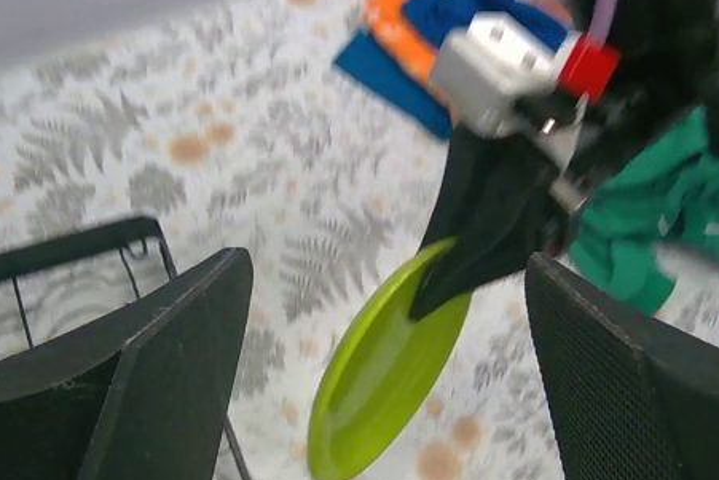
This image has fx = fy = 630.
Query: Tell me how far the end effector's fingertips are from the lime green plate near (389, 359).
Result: About 24.1 cm straight-line.
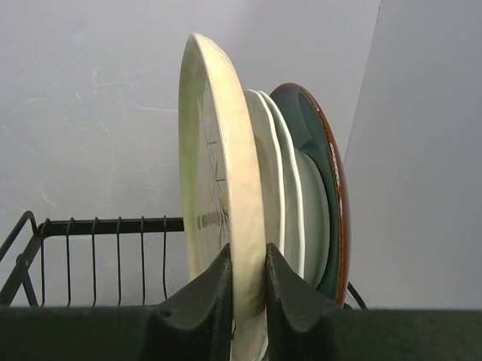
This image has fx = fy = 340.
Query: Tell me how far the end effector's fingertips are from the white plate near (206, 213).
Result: About 9.3 cm straight-line.
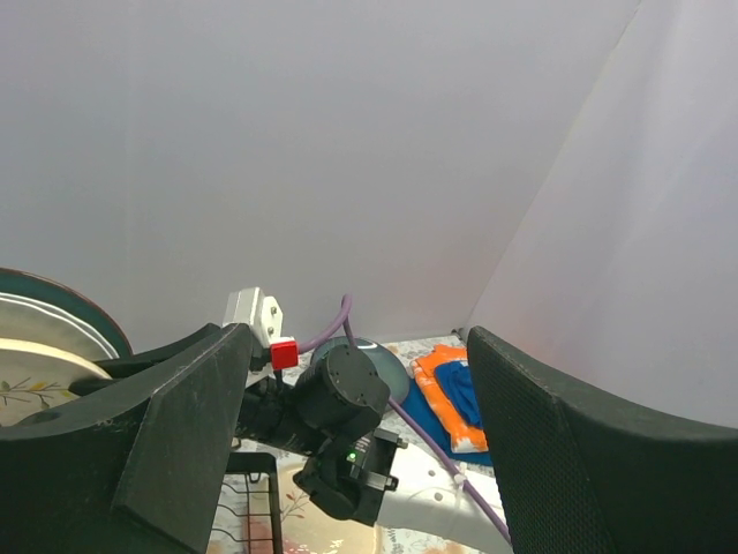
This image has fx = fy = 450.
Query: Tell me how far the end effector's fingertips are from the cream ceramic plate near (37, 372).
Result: About 31.1 cm straight-line.
